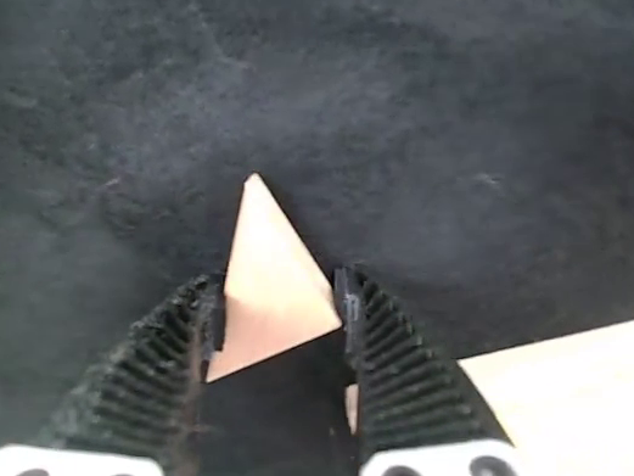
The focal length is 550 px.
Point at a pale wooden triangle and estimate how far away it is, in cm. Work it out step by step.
Pixel: (276, 289)
Edges: (227, 276), (331, 295)
Size in pixels = √((331 - 227)² + (295 - 276)²) = 106 px
Physical size ≈ 2.2 cm
Depth = focal length · physical size / size in pixels = 550 · 2.2 / 106 = 11.4 cm
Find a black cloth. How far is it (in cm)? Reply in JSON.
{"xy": [463, 106], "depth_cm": 10.0}
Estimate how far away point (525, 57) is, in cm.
9.7
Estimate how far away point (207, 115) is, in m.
0.10
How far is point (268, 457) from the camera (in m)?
0.14
